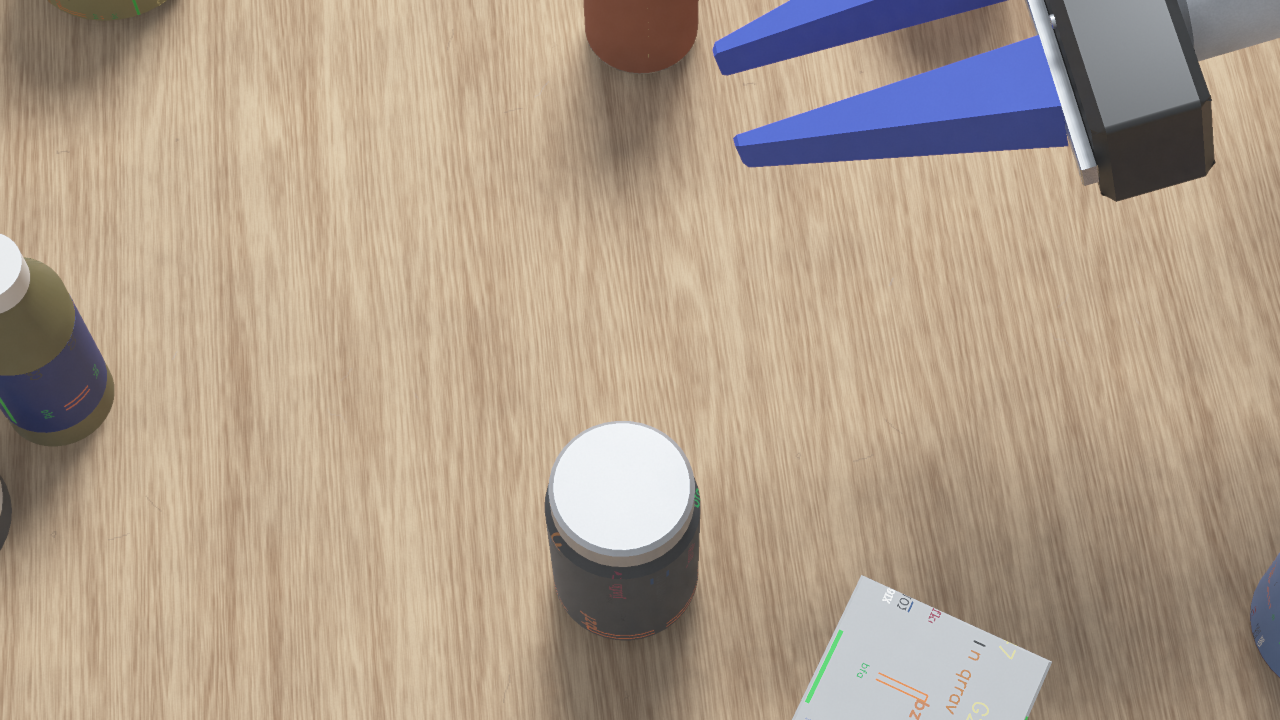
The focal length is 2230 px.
Along the viewing direction, how far away is the jar at pixel <623, 530>?
=> The jar at pixel <623, 530> appears at a camera distance of 83.6 cm.
How much distance lies between point <571, 433> and point <795, 235>, point to point?
=> The real-world distance between point <571, 433> and point <795, 235> is approximately 13.9 cm.
How far does the camera sit from point <37, 325>?
=> The estimated depth of point <37, 325> from the camera is 88.3 cm.
What's the length of the vector from point <801, 653> to the jar at pixel <623, 530>?
=> The direct distance between point <801, 653> and the jar at pixel <623, 530> works out to 12.4 cm.
Depth-wise, which is further back, point <571, 433> or point <582, 543>?
=> Of point <571, 433> and point <582, 543>, the camera is farther from point <571, 433>.
Find the distance between point <801, 653> and the camera.
=> The camera is separated from point <801, 653> by 91.9 cm.
i need the depth for point <1043, 719>
=> The estimated depth of point <1043, 719> from the camera is 90.5 cm.
Guess how far point <953, 175> is from the lens.
=> The camera is separated from point <953, 175> by 101.5 cm.
